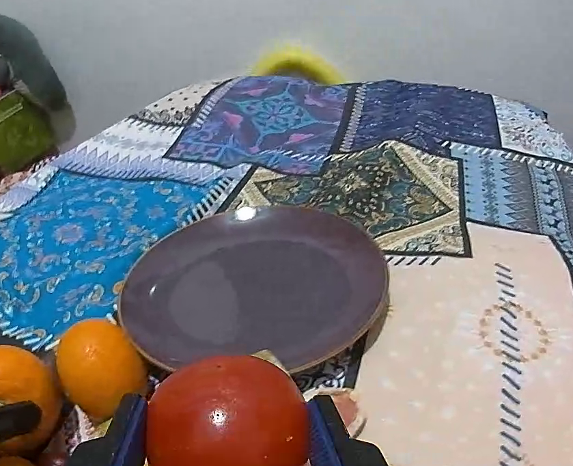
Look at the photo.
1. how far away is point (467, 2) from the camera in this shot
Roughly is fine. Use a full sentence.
The distance between the lens and point (467, 2) is 107 centimetres.
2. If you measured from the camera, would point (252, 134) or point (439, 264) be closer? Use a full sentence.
Depth-wise, of point (252, 134) and point (439, 264), the nearer is point (439, 264).
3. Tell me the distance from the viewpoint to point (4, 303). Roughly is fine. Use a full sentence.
Point (4, 303) appears at a camera distance of 31 centimetres.
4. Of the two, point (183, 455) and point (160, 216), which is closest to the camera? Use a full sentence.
In this photo, of point (183, 455) and point (160, 216), the one closer to the camera is point (183, 455).
